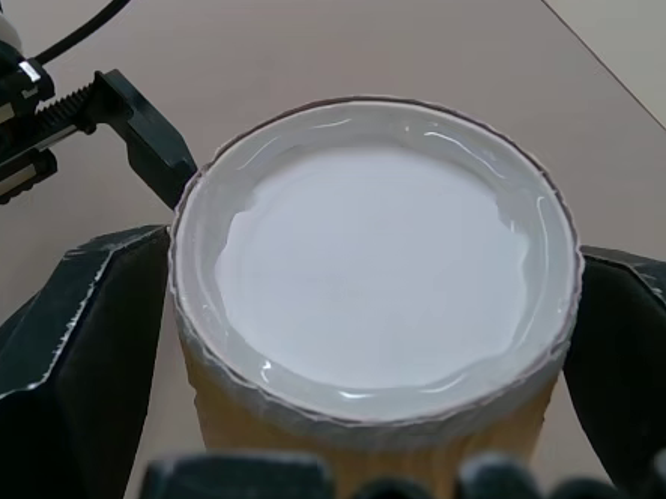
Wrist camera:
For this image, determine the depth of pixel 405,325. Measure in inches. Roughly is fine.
3in.
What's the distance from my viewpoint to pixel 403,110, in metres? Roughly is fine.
0.09m.
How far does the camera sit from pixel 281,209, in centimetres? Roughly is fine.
9cm.
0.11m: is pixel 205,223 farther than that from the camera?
No.
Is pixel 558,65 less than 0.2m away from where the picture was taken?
No.
